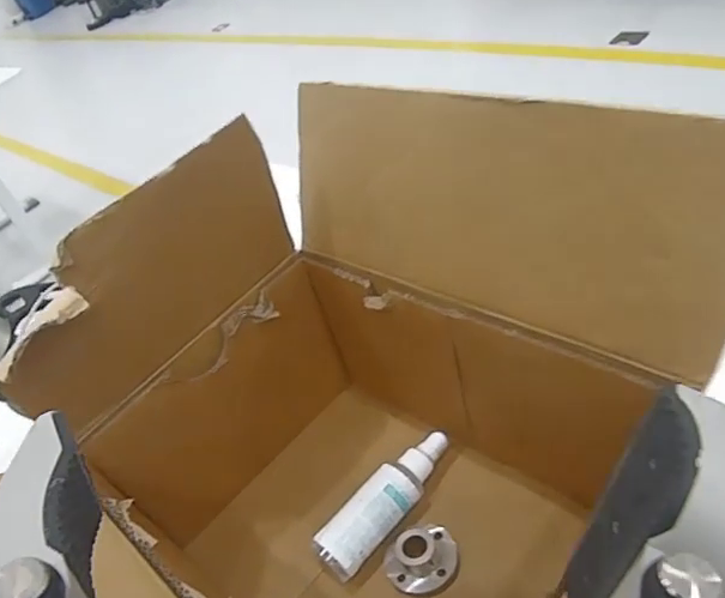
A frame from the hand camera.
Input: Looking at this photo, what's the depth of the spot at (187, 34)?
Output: 414.8 centimetres
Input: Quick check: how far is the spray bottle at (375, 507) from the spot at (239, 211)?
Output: 23.4 centimetres
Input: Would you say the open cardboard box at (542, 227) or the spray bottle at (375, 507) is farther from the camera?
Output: the spray bottle
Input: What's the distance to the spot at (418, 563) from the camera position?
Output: 38.0 centimetres
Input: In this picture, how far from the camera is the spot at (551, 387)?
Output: 34.9 centimetres
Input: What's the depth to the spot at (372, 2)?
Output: 347.4 centimetres
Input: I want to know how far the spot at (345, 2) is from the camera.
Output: 361.4 centimetres
